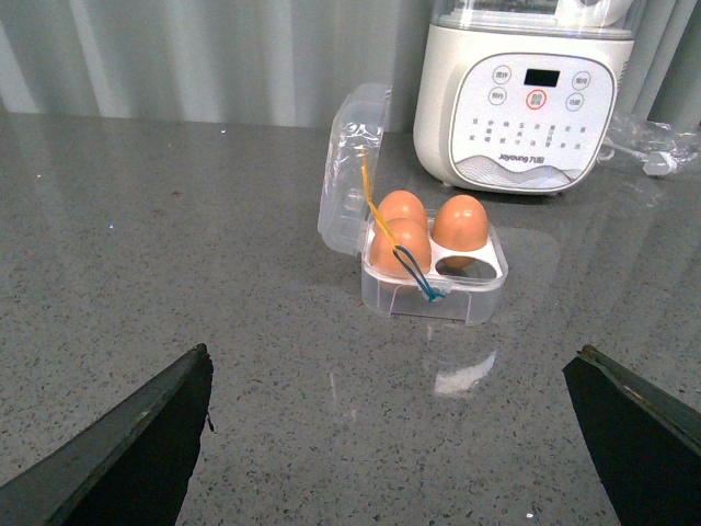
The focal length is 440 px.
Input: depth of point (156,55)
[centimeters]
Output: 67.2 cm from the camera.
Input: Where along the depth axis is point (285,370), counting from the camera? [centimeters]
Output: Depth: 26.2 cm.
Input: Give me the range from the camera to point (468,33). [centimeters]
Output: The depth is 41.3 cm.
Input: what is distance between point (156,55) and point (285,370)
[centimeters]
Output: Straight line: 62.5 cm.
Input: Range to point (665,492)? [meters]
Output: About 0.074 m from the camera.
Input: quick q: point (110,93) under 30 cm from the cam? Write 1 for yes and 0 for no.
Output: 0
